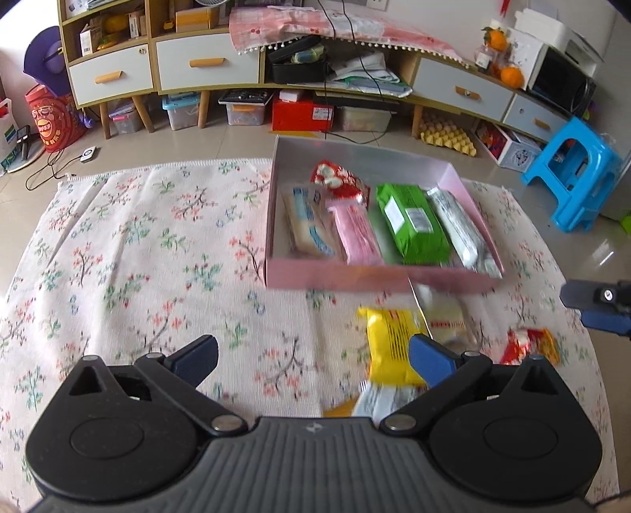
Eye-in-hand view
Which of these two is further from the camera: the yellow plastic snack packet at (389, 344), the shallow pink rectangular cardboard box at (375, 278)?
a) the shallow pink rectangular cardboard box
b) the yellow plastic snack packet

a

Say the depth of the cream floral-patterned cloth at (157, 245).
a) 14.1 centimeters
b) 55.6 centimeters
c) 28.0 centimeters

c

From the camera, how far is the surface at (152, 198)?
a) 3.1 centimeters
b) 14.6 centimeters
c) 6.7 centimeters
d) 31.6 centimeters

d

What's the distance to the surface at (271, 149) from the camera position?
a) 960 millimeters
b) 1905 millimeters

a

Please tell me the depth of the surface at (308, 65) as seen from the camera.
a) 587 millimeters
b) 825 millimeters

b

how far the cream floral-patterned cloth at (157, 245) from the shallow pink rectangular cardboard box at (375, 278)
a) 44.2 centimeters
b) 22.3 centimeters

b

